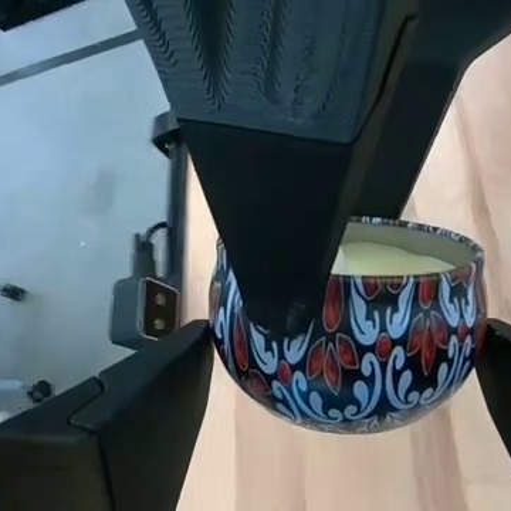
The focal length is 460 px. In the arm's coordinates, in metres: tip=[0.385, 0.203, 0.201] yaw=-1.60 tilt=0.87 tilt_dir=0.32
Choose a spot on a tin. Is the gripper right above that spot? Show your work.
Tin: pixel (392, 354)
Going straight down, the gripper lands at: (340, 335)
Gap right in the picture ≈ 0.015 m
Gap up in the picture ≈ -0.011 m
Picture right, in the arm's axes = (cos(yaw), sin(yaw)) = (cos(-1.60), sin(-1.60)) = (-0.029, -1.000)
Picture up, in the arm's axes = (-sin(yaw), cos(yaw)) = (1.000, -0.029)
Move = gap right * picture right + gap up * picture up = 0.015 * (-0.029, -1.000) + (-0.011) * (1.000, -0.029) = (-0.011, -0.015) m
New position = tip + move = (0.385, 0.203) + (-0.011, -0.015) = (0.374, 0.188) m
Distance to move = sqrt((-0.011)^2 + (-0.015)^2) = 0.019 m
Lined up (within 0.02 m)? 0.019 < 0.02, so yes
